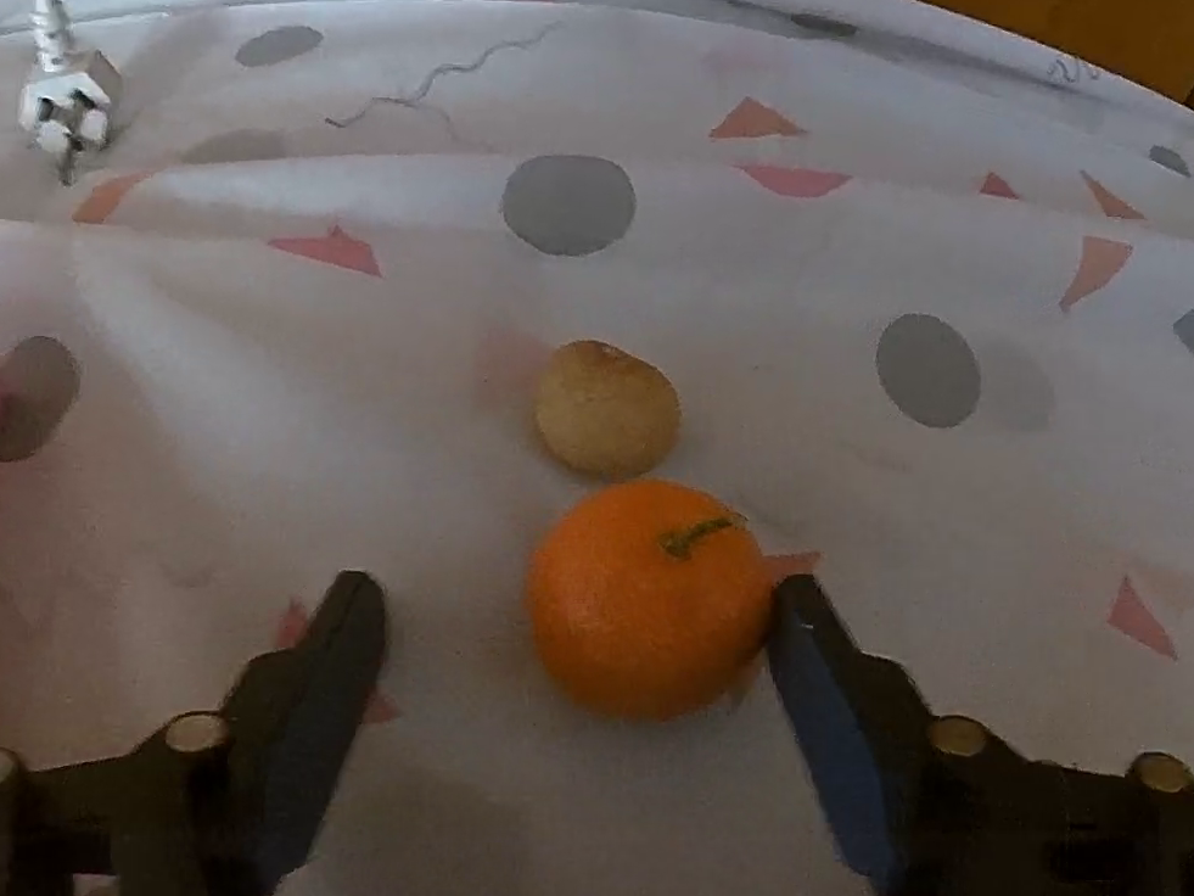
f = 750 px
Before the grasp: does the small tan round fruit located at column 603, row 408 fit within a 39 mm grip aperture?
yes

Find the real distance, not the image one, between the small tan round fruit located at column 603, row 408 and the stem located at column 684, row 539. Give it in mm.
37 mm

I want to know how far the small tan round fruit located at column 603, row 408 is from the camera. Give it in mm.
136 mm

